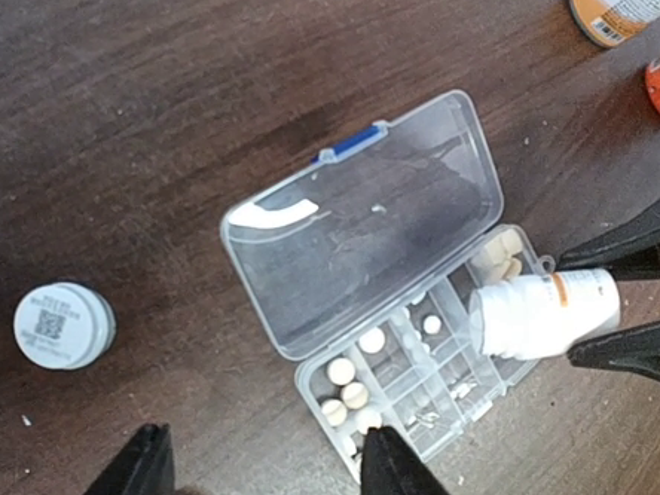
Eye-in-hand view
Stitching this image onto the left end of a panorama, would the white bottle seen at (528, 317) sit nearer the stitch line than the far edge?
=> yes
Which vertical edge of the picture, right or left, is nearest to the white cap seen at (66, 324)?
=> left
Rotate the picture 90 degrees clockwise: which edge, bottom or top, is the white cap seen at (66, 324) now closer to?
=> top
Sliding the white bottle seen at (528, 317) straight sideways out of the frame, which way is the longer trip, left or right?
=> left
